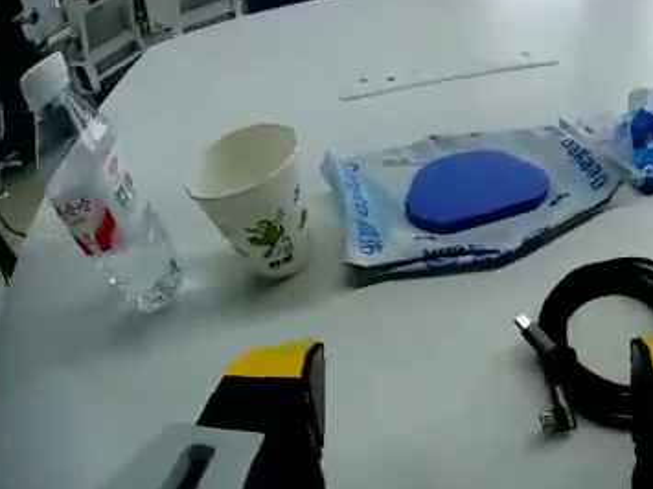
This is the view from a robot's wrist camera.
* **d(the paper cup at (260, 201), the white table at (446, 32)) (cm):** 50
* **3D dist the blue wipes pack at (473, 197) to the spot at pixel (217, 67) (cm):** 52
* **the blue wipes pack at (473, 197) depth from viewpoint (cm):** 26
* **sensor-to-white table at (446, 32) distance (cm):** 53
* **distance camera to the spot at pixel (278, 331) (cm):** 24
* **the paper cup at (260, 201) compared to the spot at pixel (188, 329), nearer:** paper cup at (260, 201)
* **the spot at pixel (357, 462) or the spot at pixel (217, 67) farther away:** spot at pixel (217, 67)
